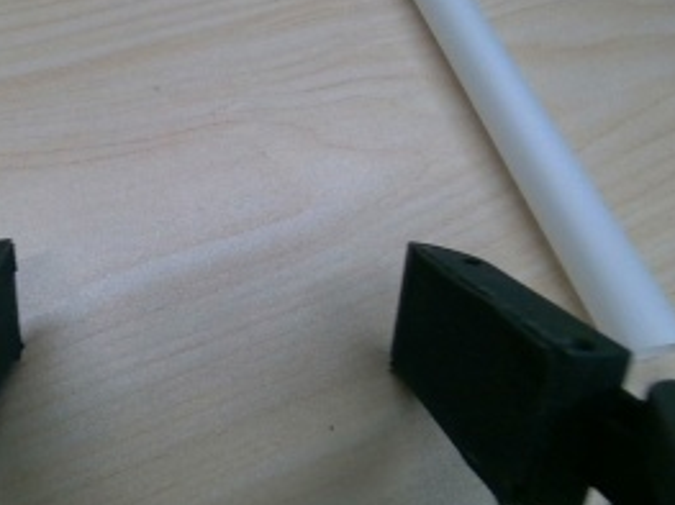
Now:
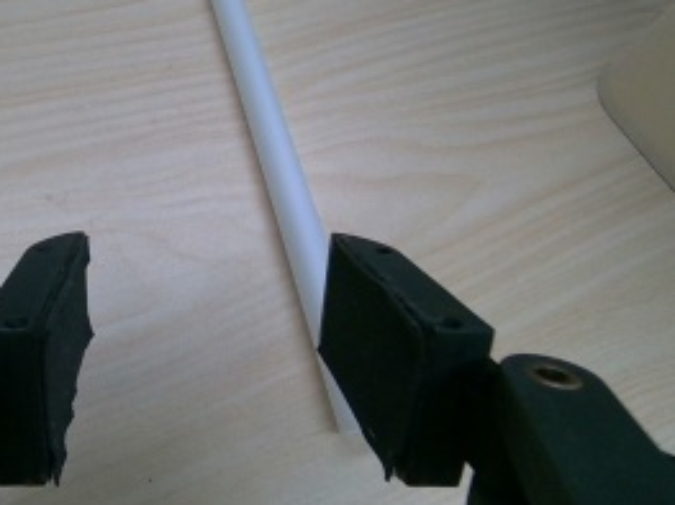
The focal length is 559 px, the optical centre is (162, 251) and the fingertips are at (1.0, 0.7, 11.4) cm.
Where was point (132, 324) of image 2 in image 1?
[279, 229]
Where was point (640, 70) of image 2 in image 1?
out of view
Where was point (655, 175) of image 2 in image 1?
out of view
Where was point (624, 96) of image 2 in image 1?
out of view
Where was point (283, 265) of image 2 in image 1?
[483, 149]
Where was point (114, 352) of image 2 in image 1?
[259, 265]
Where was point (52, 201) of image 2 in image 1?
[163, 92]
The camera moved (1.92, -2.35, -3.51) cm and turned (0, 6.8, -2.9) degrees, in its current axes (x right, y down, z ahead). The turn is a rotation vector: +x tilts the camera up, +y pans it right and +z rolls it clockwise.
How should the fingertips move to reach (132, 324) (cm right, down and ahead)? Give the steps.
In image 1: (279, 229)
Lens distortion: small
Corrected for the turn = (279, 229) rotated by (0, -6.8, 2.9) degrees = (212, 234)
Disparity in y = 234 − 324 = -90 px
Pixels from centre = 234 − 251 = -17 px
Depth = (focal length × move down − pixels from centre × move ahead) / disparity = (559 × (-2.35) − (-17) × (-3.51)) / (-90) = (-1313.65 − 59.67) / (-90) = -1373.32 / (-90) = 15.3 cm
Right of the camera = (x − centre x) × depth / focal length = (132 − 162) × 15.3 / 559 = -0.8 cm
Down from the camera = (y − centre y) × depth / focal length = (324 − 251) × 15.3 / 559 = 2.0 cm
From the fingertips = (right, down, depth) − fingertips = (-0.8, 2.0, 15.3) − (1.0, 0.7, 11.4) = (-1.8, 1.3, 3.9) cm
Between the fingers? no
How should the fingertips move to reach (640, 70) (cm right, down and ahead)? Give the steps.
In image 1: out of view, so can't triangulate
Depth by eye ≈ 21.1 cm
Right of the camera ≈ 18.3 cm
Down from the camera ≈ -6.9 cm
From the fingertips = (right, down, depth) − fingertips = (18.3, -6.9, 21.1) − (1.0, 0.7, 11.4) = (17.3, -7.6, 9.7) cm
Between the fingers? no
